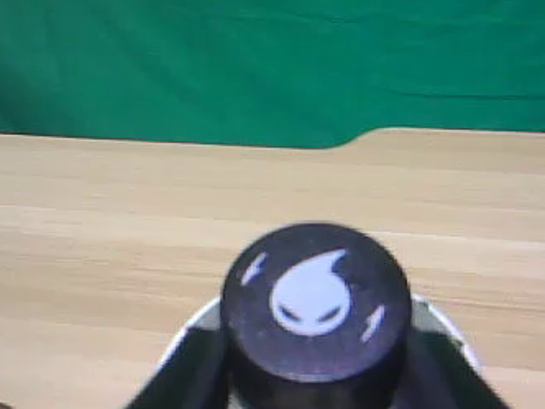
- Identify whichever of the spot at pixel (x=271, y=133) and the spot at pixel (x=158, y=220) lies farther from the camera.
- the spot at pixel (x=271, y=133)
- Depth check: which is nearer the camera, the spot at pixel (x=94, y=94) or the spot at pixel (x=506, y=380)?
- It looks like the spot at pixel (x=506, y=380) is nearer.
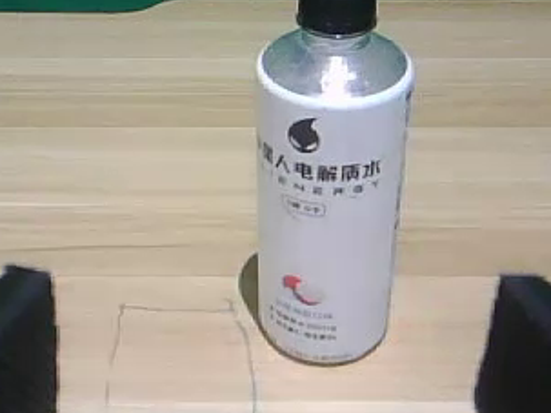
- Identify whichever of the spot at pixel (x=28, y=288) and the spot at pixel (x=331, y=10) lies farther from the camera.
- the spot at pixel (x=331, y=10)
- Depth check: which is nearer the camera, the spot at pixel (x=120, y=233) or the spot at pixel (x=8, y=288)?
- It looks like the spot at pixel (x=8, y=288) is nearer.
